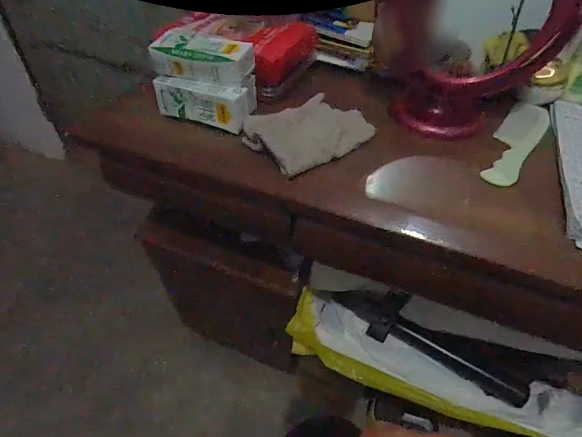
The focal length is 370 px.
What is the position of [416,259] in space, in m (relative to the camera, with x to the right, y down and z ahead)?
(0.146, 0.048, 0.429)

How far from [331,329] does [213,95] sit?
39.7cm

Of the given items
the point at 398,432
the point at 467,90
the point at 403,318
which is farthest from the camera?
the point at 403,318

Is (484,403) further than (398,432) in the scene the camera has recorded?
Yes

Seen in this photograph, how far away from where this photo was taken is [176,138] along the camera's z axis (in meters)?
0.469

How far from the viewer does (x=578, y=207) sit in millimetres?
375

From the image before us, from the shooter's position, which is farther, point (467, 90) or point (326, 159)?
point (467, 90)

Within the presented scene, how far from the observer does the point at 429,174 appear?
433mm

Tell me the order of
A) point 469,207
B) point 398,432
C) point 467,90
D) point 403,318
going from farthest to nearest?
point 403,318 > point 467,90 > point 469,207 > point 398,432

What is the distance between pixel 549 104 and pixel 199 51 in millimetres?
477

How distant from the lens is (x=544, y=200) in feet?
1.291

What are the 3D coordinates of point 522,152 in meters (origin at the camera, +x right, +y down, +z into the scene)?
(0.284, -0.080, 0.452)

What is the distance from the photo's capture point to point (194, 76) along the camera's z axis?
17.82 inches

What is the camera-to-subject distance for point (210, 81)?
0.450 m

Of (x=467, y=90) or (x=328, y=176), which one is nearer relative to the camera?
(x=328, y=176)

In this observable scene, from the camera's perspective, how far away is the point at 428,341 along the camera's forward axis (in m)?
0.579

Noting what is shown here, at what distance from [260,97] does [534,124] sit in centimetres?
37.3

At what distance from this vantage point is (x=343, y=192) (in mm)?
433

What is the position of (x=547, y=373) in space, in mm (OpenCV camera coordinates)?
(377, 228, 543)

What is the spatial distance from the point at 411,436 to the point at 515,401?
458 millimetres

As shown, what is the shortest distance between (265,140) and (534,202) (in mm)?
299

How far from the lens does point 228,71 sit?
1.430ft

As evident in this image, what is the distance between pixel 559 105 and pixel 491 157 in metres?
0.177
